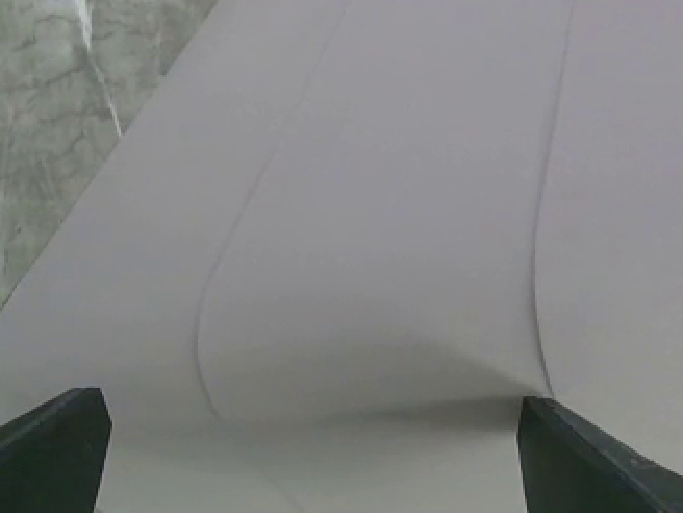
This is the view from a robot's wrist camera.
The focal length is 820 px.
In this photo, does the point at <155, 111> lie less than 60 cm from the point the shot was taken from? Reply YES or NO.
YES.
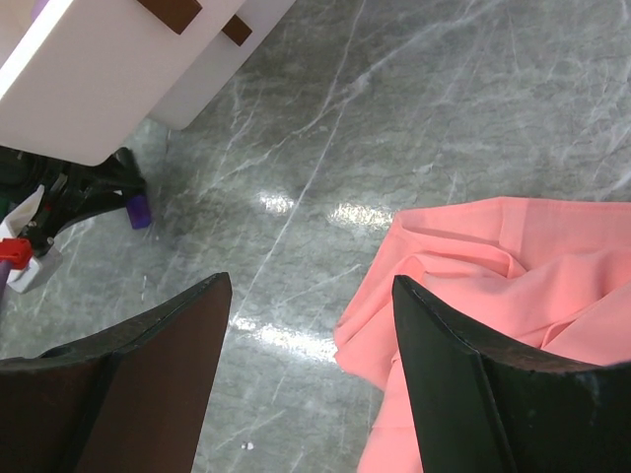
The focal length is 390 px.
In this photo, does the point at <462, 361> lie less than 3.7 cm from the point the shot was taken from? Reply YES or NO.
NO.
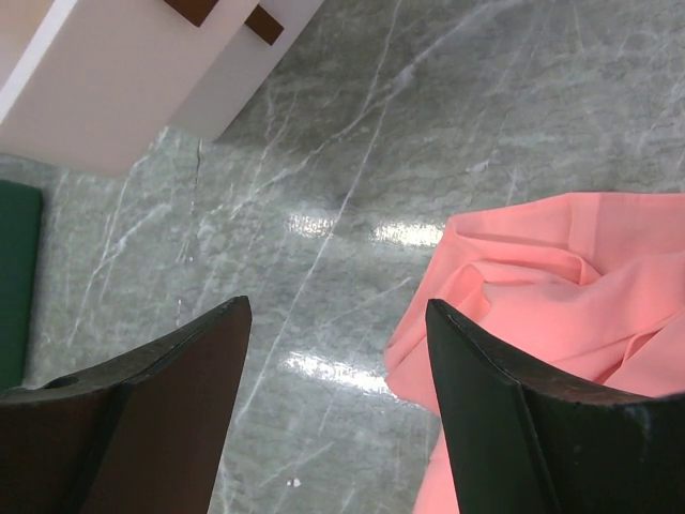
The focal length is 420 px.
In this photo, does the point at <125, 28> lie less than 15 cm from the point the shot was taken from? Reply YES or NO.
NO.
